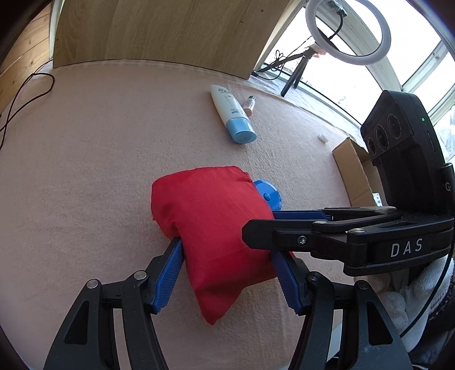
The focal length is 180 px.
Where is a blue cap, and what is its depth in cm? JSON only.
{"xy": [242, 131], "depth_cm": 23.7}
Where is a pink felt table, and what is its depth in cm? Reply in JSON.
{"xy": [99, 159], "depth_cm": 16.2}
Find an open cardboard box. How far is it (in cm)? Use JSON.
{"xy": [355, 171], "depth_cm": 32.6}
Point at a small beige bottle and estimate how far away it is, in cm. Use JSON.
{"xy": [249, 106], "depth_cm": 29.6}
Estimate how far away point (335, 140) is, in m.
0.467
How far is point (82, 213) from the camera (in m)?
0.131
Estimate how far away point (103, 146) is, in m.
0.170
